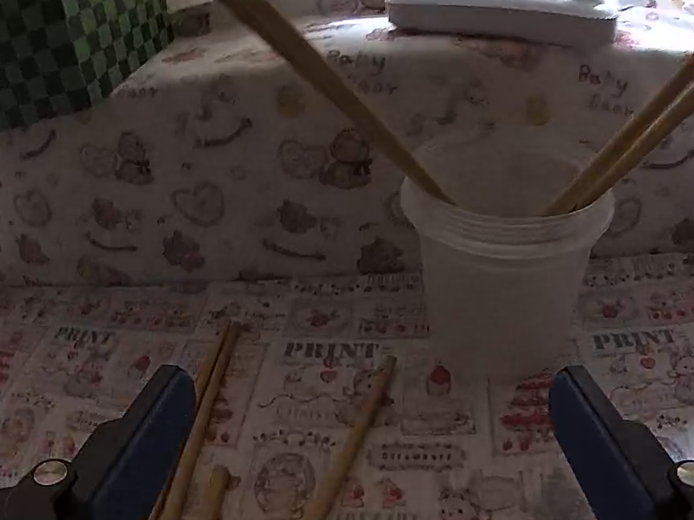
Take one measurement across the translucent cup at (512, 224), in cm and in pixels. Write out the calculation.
True span ~ 13.0 cm
Edge pixels: (491, 130), (544, 367)
Span in pixels = sqrt((544 - 491)**2 + (367 - 130)**2) = 243 px
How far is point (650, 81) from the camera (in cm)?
23.5
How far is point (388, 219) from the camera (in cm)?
29.7
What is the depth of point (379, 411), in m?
0.234
